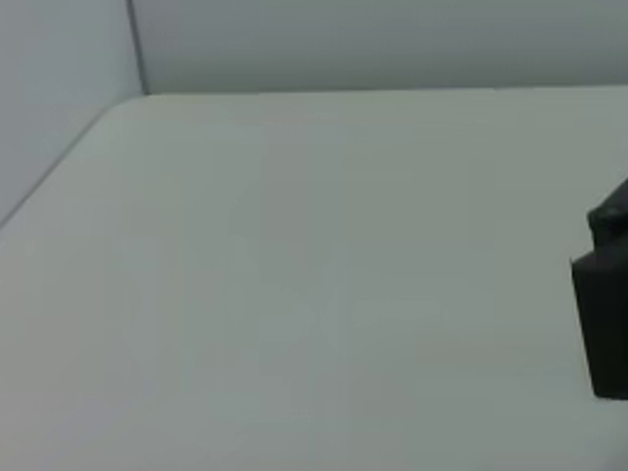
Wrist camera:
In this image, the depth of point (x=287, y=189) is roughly 68 centimetres.
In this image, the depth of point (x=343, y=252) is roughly 62 centimetres.
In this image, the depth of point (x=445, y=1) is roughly 77 centimetres.
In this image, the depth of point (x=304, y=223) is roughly 65 centimetres.
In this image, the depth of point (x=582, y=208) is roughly 63 centimetres.
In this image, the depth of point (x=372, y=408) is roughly 51 centimetres.
